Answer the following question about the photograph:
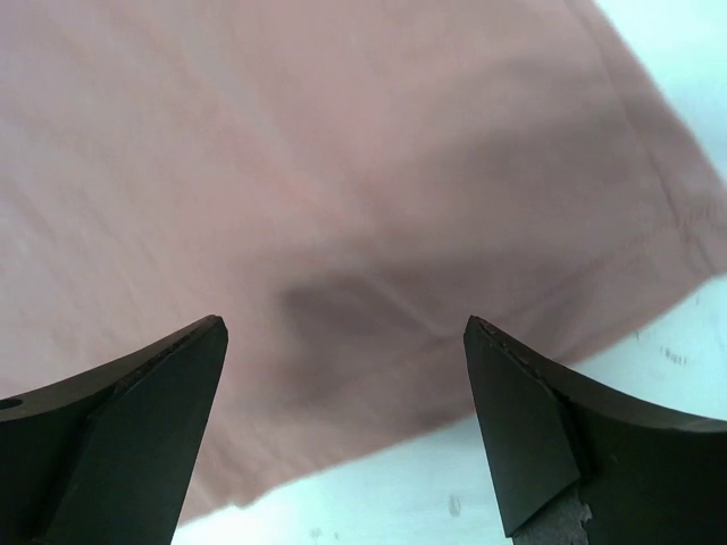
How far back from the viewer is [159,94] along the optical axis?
0.158 m

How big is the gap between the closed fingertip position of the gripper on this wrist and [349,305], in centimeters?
3.1

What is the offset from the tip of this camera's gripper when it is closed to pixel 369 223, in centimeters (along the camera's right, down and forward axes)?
(0.8, -3.7, 1.6)

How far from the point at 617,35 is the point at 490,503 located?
19.7 cm

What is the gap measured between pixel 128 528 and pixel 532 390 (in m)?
0.088

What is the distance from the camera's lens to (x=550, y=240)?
15.8 cm

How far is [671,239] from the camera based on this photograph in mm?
152

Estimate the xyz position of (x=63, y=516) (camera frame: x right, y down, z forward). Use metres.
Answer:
(-0.049, 0.038, 0.071)

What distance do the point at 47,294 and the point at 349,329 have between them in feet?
0.459

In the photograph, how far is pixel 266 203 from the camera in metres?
0.169

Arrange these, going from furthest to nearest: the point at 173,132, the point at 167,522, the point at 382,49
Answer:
the point at 173,132 > the point at 382,49 > the point at 167,522

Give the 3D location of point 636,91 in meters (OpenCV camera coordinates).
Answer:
(0.085, -0.059, 0.137)

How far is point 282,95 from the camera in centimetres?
15.3

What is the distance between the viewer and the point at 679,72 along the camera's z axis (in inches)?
5.34

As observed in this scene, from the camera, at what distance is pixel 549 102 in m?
0.142

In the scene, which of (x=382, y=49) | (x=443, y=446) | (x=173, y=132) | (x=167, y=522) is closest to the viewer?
(x=167, y=522)

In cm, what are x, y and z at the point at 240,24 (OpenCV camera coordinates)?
(-4.1, -8.5, 14.6)

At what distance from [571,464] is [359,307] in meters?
0.112

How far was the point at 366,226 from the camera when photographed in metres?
0.166

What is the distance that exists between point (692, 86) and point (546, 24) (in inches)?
1.95

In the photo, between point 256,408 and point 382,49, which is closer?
point 382,49

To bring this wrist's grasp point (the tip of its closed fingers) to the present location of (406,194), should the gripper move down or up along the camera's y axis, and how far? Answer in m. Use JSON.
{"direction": "up", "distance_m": 0.047}

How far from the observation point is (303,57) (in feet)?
0.482

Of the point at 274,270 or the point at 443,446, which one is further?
the point at 443,446

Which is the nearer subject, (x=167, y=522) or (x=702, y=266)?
(x=167, y=522)

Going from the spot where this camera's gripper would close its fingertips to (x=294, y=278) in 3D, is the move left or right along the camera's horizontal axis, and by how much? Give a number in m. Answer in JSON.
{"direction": "left", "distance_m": 0.021}

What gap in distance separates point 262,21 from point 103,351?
16.2 cm
